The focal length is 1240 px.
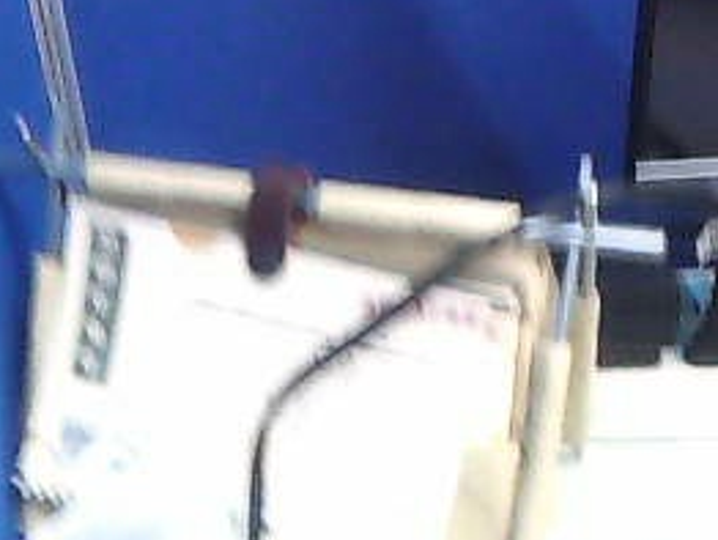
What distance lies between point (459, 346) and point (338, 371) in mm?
44

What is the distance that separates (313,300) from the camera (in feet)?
1.404

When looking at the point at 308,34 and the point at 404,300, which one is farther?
the point at 308,34

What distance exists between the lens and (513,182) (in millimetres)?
614

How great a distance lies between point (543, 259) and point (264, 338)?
0.329 feet

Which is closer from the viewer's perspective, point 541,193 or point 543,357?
point 543,357

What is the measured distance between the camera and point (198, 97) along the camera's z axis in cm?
59.0

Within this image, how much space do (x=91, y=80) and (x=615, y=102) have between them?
0.244m

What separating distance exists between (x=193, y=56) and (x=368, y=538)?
0.840 ft

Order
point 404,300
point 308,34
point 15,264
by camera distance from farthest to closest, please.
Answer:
point 308,34 > point 15,264 > point 404,300

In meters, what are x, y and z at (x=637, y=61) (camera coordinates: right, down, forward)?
(0.094, -0.070, 0.430)

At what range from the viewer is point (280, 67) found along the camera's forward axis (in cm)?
58.2

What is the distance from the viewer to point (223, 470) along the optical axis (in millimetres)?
438

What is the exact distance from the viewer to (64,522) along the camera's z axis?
0.413m

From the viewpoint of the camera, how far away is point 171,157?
60.6 cm

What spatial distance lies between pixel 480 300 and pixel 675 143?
0.091m

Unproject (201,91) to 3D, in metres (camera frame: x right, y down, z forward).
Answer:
(-0.074, -0.083, 0.588)

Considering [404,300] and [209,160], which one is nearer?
[404,300]

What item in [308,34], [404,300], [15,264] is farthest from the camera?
[308,34]

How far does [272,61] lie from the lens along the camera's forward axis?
1.906ft

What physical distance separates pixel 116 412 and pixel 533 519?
15.6 cm

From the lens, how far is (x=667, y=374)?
1.722ft

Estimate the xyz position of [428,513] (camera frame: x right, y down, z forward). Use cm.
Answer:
(2.4, 8.4, 42.3)
